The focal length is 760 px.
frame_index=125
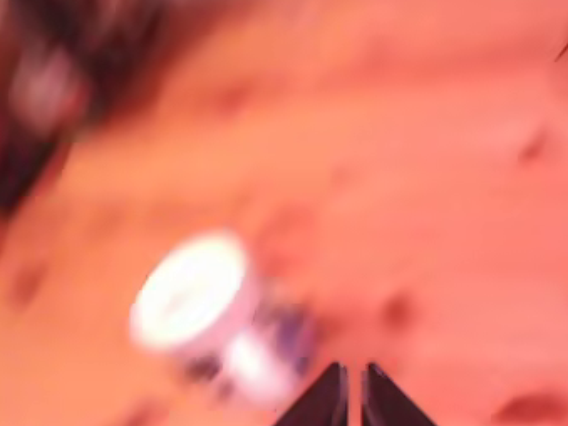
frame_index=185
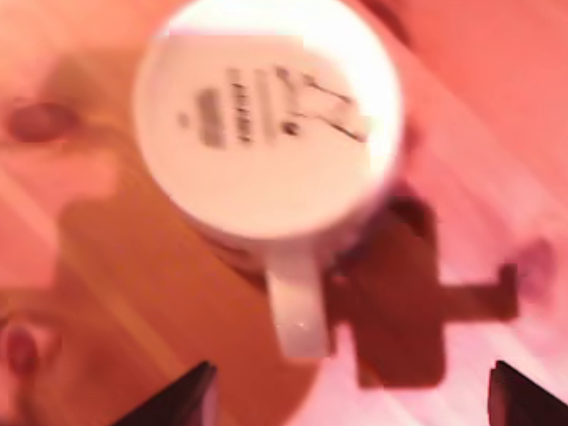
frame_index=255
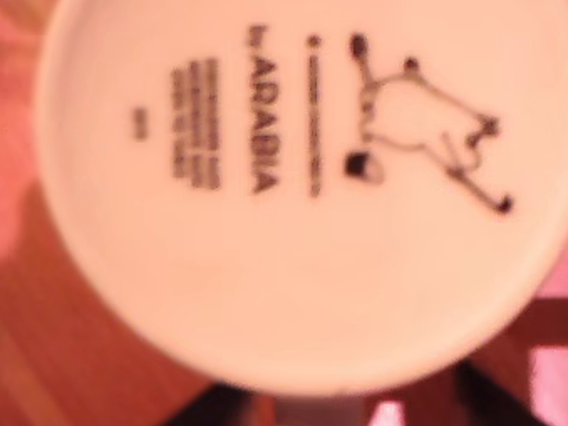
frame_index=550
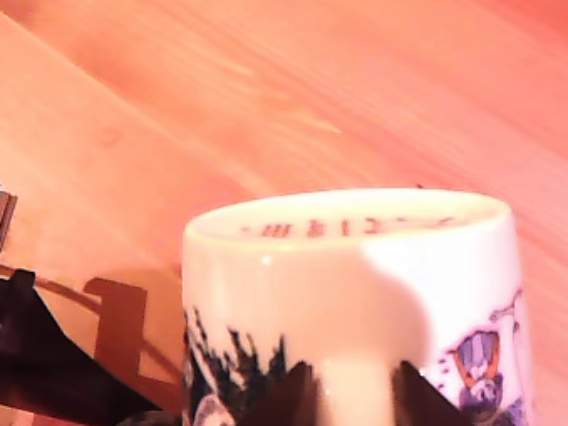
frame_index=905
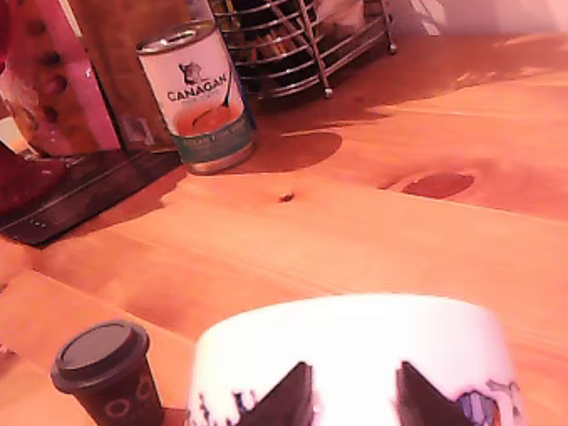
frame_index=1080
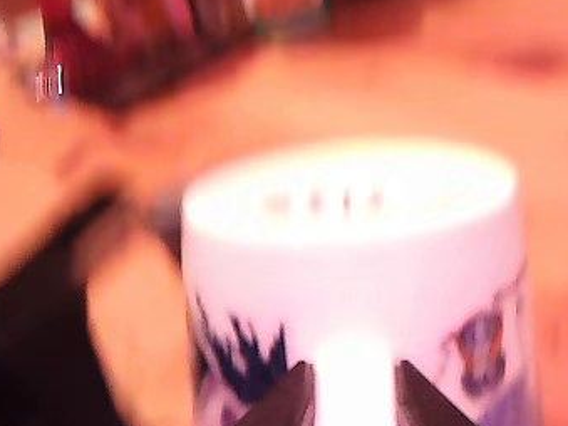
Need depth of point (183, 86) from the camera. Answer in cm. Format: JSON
{"estimate_cm": 51}
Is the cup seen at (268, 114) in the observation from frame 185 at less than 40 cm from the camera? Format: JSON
{"estimate": true}
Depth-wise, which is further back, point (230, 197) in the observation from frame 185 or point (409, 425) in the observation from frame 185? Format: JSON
{"estimate": "point (409, 425) in the observation from frame 185"}
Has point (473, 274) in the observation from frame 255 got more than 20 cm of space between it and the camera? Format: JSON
{"estimate": false}
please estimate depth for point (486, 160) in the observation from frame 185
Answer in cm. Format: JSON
{"estimate_cm": 28}
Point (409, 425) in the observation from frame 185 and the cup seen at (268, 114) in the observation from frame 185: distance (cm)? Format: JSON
{"estimate_cm": 13}
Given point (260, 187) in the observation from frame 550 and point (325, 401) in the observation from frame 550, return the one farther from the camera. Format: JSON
{"estimate": "point (260, 187) in the observation from frame 550"}
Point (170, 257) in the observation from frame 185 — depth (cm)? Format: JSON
{"estimate_cm": 28}
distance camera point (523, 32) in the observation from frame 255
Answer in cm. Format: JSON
{"estimate_cm": 9}
